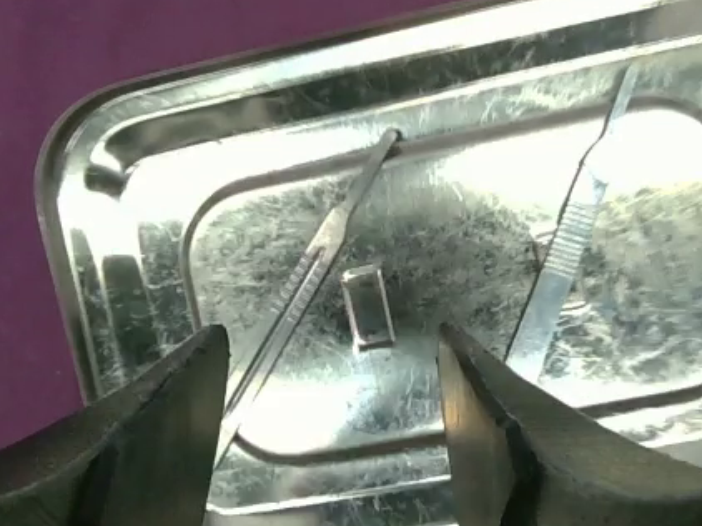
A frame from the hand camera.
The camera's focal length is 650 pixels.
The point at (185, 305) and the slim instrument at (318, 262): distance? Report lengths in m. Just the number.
0.047
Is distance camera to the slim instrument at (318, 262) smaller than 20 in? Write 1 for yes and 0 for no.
1
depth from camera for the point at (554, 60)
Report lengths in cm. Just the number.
19.5
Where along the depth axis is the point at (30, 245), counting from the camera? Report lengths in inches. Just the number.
8.7
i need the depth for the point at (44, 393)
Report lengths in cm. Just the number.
22.8
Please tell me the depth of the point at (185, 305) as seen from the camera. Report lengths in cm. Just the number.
21.8
